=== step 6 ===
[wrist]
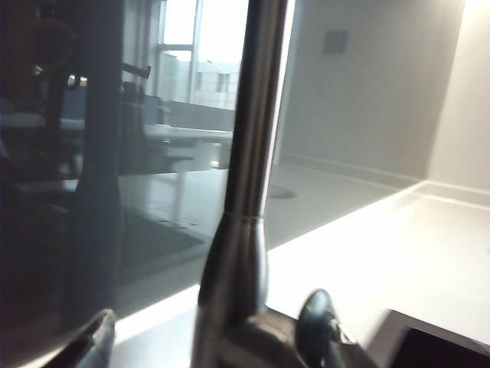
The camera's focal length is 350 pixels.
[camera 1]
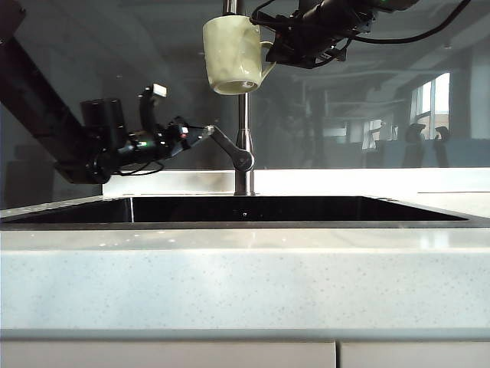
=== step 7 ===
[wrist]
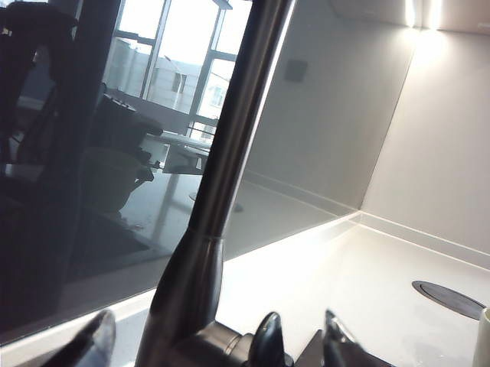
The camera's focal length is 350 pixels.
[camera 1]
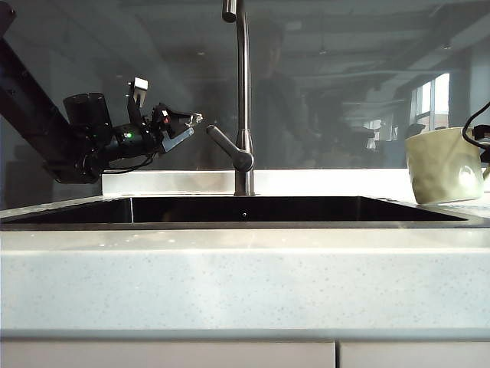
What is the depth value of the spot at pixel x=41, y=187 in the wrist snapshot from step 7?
20.2 cm.
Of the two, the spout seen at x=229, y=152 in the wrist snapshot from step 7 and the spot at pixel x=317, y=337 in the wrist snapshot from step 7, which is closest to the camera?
The spout seen at x=229, y=152 in the wrist snapshot from step 7.
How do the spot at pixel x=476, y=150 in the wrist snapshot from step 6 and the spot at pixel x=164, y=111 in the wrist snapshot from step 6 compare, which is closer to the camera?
The spot at pixel x=164, y=111 in the wrist snapshot from step 6.
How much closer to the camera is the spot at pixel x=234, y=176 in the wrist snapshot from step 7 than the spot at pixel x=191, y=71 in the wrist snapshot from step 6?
4.4 cm.
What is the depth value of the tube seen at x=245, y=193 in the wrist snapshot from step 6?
19.1 cm.
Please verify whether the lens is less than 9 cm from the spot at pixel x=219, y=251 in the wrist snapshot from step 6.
No.
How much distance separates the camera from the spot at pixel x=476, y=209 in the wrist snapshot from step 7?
112.1 cm.
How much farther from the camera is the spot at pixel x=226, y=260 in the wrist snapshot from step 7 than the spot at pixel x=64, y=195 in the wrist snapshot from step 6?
25.4 cm.
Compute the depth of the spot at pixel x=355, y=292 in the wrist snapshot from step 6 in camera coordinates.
44.6 cm.
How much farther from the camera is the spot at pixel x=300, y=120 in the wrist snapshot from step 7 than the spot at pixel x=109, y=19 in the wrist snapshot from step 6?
35.0 cm.
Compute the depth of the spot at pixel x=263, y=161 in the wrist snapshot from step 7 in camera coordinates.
47.4 cm.
